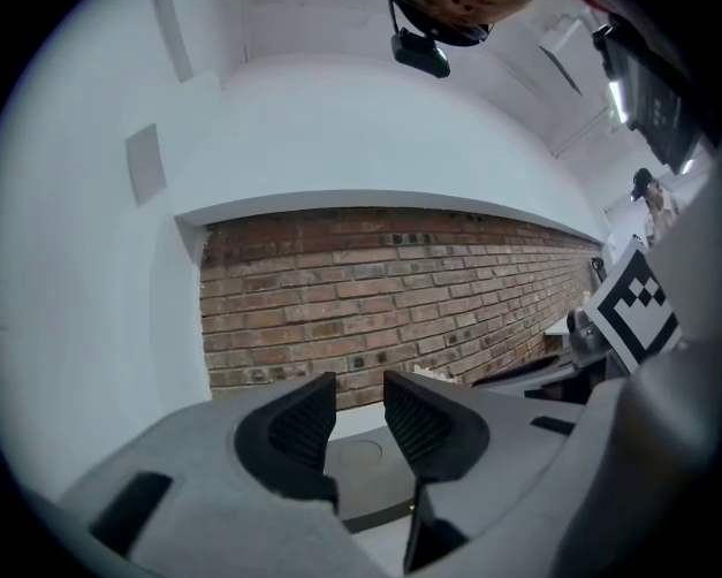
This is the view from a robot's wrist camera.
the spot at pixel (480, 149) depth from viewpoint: 0.696 m
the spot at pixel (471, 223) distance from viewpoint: 0.753 m
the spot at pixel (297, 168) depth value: 0.452 m
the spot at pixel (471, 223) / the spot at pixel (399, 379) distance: 0.927 m
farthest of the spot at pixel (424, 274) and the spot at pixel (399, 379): The spot at pixel (424, 274)
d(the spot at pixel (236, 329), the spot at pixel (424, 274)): 0.686 m
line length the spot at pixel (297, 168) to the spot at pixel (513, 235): 1.169 m
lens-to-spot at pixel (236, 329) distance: 0.479 m
